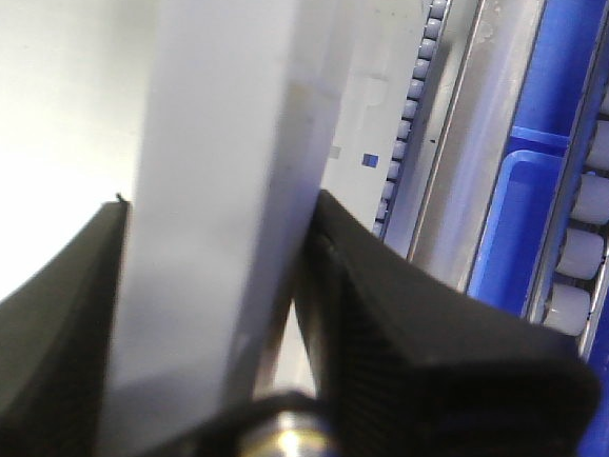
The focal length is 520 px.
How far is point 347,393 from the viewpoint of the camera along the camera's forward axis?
3.36 inches

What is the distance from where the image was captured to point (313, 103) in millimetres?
86

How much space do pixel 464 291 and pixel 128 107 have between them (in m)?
0.211

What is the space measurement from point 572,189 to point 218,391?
0.292m

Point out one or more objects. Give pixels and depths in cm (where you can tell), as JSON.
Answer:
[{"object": "blue bin", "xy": [512, 218]}, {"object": "white wall", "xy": [60, 118], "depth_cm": 28.8}]

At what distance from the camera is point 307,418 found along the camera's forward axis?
63 millimetres

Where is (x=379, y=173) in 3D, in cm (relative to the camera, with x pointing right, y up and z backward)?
(5.0, 3.7, -34.1)

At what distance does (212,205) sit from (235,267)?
1.1 centimetres

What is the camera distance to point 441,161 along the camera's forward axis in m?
0.289

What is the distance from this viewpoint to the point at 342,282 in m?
0.087

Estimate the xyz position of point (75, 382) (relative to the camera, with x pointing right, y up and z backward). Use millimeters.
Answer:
(-32, -22, -74)

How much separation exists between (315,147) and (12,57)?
0.861ft

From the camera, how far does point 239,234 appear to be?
83 millimetres

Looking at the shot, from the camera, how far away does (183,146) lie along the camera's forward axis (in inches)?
3.17

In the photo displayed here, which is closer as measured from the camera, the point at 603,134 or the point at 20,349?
the point at 20,349

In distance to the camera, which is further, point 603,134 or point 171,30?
point 603,134

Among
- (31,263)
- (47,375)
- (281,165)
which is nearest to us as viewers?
(47,375)

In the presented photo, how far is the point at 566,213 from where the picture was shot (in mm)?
314
